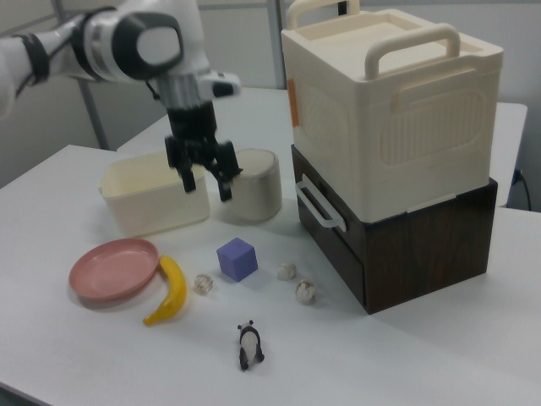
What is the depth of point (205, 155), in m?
0.839
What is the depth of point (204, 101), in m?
0.812
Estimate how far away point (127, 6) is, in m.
0.705
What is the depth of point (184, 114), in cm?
80.0
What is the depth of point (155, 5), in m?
0.710
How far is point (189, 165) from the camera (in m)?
0.910
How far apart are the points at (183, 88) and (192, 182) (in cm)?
20.0
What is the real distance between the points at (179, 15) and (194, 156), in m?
0.226
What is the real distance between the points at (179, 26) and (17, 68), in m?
0.225
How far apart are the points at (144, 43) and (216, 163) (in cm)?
23.2
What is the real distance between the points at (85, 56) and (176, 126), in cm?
16.8
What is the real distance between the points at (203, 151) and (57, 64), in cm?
24.8
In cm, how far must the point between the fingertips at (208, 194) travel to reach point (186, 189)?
4.6
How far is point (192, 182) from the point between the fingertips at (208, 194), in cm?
4.6
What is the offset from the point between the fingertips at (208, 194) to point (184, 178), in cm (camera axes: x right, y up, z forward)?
-4.3, 2.9, 0.9
